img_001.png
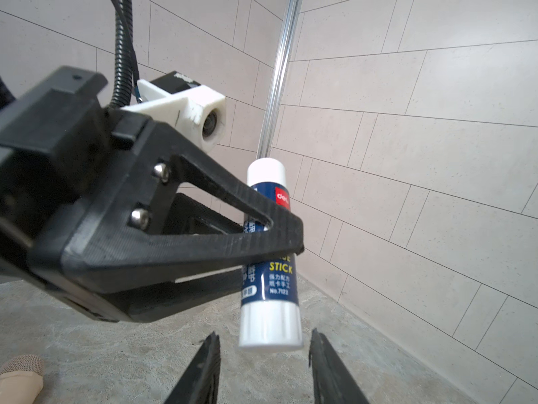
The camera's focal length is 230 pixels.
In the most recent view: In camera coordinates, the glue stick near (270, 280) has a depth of 9 centimeters.
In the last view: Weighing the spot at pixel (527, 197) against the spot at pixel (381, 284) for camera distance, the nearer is the spot at pixel (527, 197).
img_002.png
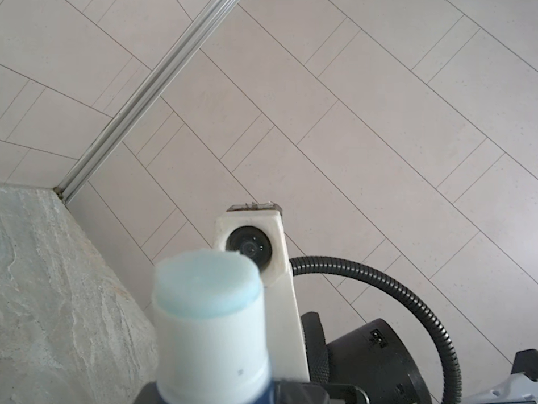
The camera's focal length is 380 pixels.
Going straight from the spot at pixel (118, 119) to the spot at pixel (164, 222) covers 24 centimeters.
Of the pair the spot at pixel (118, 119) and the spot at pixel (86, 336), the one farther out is the spot at pixel (118, 119).
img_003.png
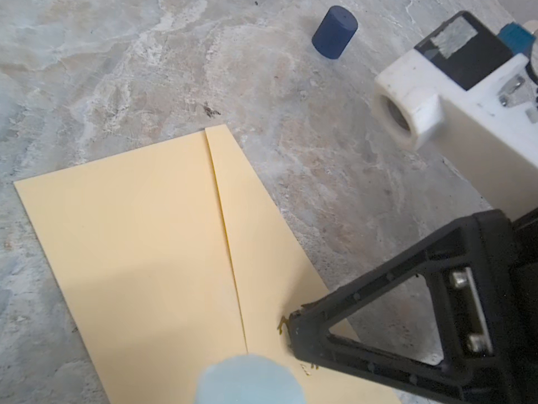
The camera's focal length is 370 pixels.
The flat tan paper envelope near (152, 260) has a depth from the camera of 16 centimeters.
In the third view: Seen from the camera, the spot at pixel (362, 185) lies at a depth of 24 centimeters.
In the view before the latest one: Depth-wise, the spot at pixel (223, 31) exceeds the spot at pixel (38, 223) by 14 centimeters.
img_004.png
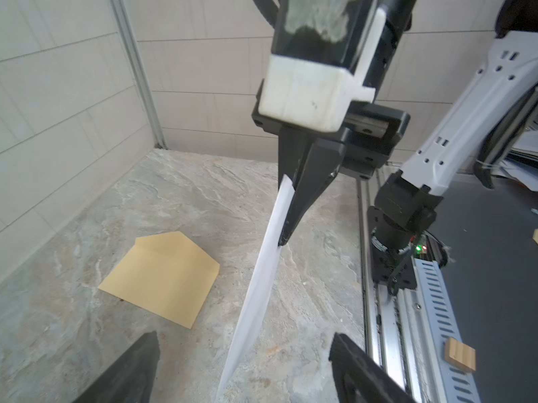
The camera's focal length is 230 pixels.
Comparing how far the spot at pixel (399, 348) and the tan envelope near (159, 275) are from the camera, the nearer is the spot at pixel (399, 348).
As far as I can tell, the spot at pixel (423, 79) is 61 centimeters from the camera.
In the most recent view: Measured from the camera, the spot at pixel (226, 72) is 68 centimeters away.
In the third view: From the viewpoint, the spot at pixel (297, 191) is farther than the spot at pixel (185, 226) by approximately 4 centimeters.
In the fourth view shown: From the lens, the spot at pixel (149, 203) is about 60 centimeters away.
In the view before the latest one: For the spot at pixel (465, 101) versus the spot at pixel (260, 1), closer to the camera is the spot at pixel (465, 101).
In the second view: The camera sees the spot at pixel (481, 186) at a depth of 73 centimeters.
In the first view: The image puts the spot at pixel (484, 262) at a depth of 43 centimeters.
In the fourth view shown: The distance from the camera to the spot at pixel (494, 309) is 41 centimeters.
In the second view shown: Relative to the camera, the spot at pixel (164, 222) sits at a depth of 81 centimeters.
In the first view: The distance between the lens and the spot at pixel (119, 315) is 9 centimeters.
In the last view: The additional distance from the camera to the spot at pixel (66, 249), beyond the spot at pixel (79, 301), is 9 centimeters.
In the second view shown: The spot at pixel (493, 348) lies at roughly 72 centimeters from the camera.
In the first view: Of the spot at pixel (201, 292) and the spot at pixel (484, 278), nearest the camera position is the spot at pixel (201, 292).
